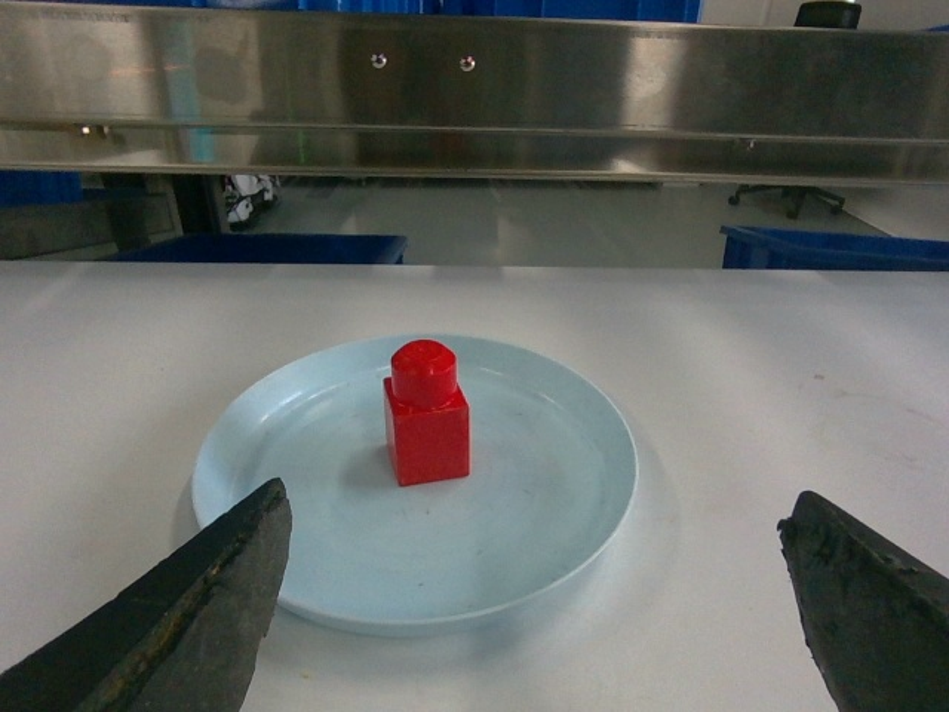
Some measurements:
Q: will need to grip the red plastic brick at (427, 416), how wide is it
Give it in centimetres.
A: The real width of the red plastic brick at (427, 416) is roughly 3.4 centimetres.
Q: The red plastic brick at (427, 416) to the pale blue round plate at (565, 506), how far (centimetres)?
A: The 3D distance between the red plastic brick at (427, 416) and the pale blue round plate at (565, 506) comes to 7.1 centimetres.
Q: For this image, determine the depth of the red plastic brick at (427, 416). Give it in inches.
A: The camera sees the red plastic brick at (427, 416) at a depth of 9.5 inches.
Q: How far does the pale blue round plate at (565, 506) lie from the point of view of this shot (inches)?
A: In this image, the depth of the pale blue round plate at (565, 506) is roughly 9.9 inches.
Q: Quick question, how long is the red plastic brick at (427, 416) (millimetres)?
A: The estimated length of the red plastic brick at (427, 416) is 63 millimetres.
